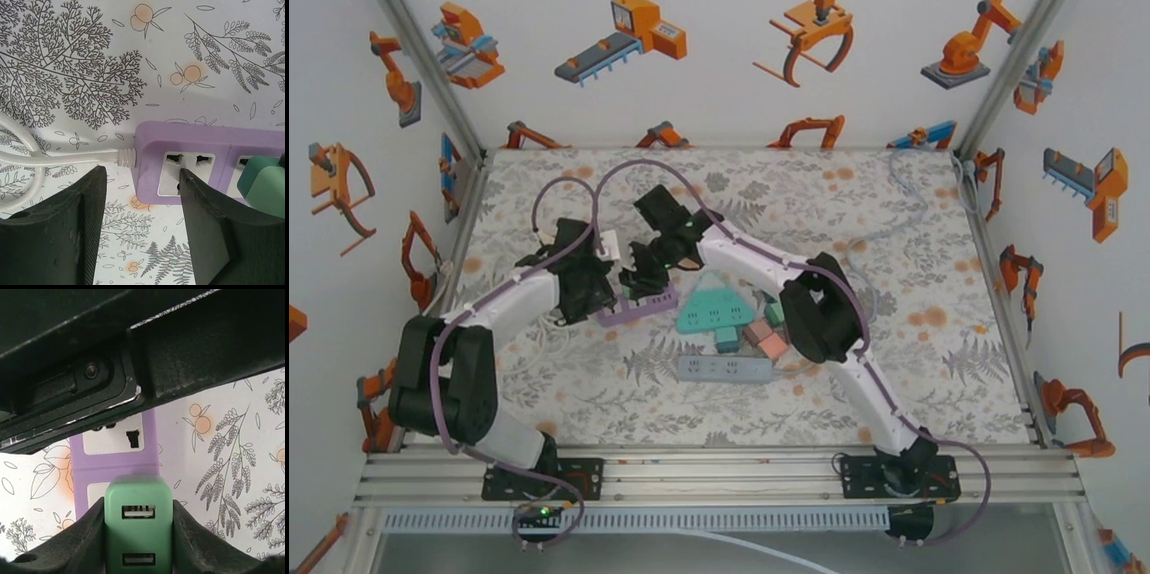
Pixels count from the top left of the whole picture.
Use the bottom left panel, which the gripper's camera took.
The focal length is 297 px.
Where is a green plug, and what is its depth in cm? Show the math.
Location: (137, 530)
Endpoints: (105, 531), (171, 531)
Size in the image = 171 − 105 = 66 px
Real size ≈ 2.6 cm
Distance from the camera = focal length × real size ÷ size in the image = 297 × 2.6 ÷ 66 = 11.7 cm
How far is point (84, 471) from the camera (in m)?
0.16
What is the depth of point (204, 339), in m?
0.07
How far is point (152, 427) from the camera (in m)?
0.17
